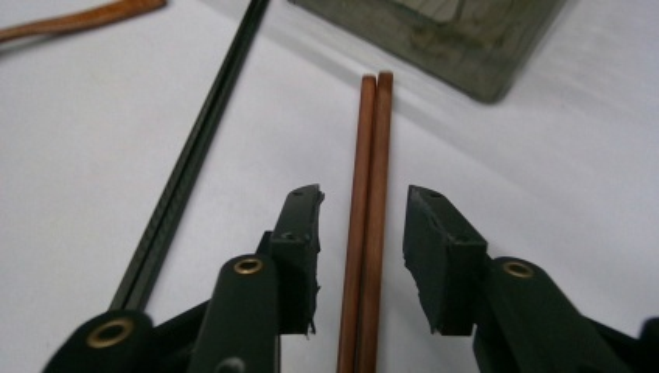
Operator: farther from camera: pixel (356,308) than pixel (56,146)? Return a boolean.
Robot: false
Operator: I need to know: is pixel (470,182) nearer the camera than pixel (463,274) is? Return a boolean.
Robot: false
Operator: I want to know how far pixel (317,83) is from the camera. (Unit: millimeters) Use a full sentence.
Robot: The camera sees pixel (317,83) at a depth of 184mm.
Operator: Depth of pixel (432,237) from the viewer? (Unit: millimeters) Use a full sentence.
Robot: The z-distance from the camera to pixel (432,237) is 78mm.
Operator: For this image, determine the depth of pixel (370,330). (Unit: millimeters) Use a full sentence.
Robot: From where the picture was taken, pixel (370,330) is about 127mm away.
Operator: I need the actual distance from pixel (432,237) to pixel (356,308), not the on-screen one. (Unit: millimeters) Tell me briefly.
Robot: Straight-line distance, pixel (432,237) to pixel (356,308): 66mm.
